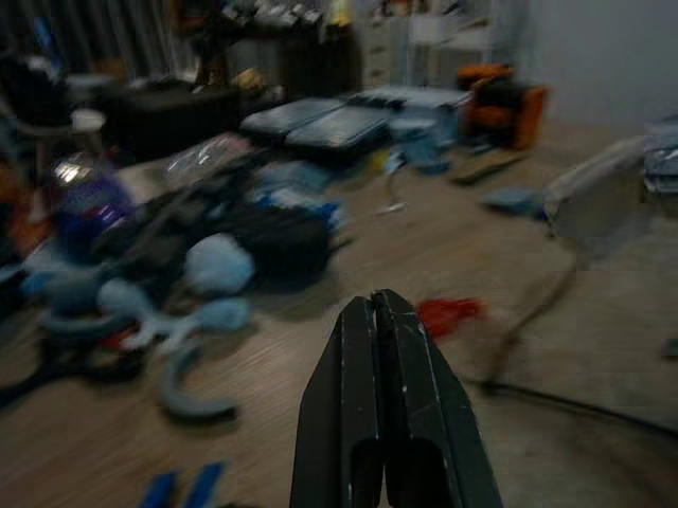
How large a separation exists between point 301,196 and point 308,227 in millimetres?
128

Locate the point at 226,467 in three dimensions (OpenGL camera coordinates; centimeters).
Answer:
(-5.4, -10.0, -20.0)

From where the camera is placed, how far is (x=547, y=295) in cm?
30.1

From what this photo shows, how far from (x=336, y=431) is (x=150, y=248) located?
0.975 ft

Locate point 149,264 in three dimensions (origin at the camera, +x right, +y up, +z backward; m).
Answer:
(-0.141, -0.008, -0.315)

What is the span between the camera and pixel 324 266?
34.5 cm

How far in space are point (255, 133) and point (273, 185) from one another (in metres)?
0.173

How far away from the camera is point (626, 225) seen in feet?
0.697

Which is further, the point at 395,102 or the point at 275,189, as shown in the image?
the point at 395,102

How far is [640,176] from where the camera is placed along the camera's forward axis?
0.658 ft

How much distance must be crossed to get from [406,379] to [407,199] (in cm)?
38.2

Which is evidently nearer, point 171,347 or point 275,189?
point 171,347

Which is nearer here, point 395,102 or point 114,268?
point 114,268

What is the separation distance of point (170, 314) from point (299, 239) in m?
0.106

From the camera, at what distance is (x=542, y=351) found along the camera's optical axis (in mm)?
257

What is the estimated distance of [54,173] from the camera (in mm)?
378

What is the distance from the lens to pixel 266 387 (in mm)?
243

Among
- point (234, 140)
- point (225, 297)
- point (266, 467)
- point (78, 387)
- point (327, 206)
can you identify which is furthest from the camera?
point (234, 140)

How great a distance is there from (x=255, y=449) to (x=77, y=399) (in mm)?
111

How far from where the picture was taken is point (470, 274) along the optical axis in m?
0.327

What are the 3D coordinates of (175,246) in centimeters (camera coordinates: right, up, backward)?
(-13.0, 0.5, -33.5)

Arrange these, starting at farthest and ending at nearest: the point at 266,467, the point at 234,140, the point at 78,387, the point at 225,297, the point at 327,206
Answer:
1. the point at 234,140
2. the point at 327,206
3. the point at 225,297
4. the point at 78,387
5. the point at 266,467

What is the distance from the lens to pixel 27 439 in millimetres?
218
